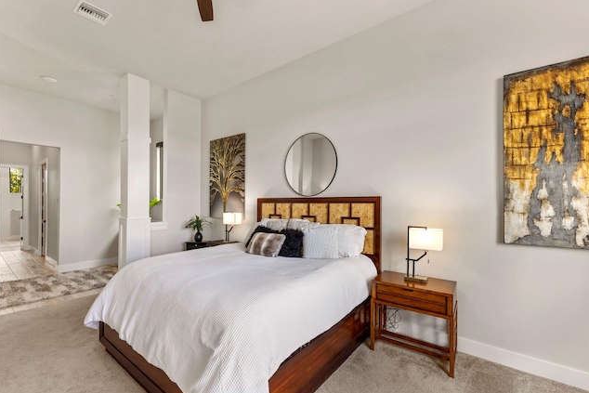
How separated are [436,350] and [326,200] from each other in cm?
184

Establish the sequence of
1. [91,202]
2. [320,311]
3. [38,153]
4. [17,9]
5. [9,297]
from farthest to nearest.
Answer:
[38,153]
[91,202]
[9,297]
[17,9]
[320,311]

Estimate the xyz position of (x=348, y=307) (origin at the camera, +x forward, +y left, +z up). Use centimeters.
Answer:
(222, -44, -90)

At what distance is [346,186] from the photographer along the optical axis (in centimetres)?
321

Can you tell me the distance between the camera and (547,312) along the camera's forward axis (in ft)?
6.92

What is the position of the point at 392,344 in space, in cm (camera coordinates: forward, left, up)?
(257, -92, -139)

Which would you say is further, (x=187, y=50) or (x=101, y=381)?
(x=187, y=50)

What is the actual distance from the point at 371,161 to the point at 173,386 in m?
2.60

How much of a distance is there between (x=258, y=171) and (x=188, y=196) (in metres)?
1.63

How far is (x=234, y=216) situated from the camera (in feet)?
13.7

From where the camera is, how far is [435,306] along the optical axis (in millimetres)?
2152

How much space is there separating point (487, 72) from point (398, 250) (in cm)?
180

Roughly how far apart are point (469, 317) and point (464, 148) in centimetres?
152

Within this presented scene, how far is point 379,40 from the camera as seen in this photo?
2.96 m

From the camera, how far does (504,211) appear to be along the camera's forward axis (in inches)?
88.8

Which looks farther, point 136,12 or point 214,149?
point 214,149

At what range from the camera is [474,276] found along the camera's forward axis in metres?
2.41

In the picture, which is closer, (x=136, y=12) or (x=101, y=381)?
(x=101, y=381)

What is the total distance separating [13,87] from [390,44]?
5948 millimetres

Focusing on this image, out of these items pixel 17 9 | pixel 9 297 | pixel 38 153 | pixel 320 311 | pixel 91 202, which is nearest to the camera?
pixel 320 311

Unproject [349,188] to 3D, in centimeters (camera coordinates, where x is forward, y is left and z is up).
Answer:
(318, -65, 10)

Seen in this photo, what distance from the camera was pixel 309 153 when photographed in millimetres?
3560

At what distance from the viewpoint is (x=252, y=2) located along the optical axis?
260 centimetres
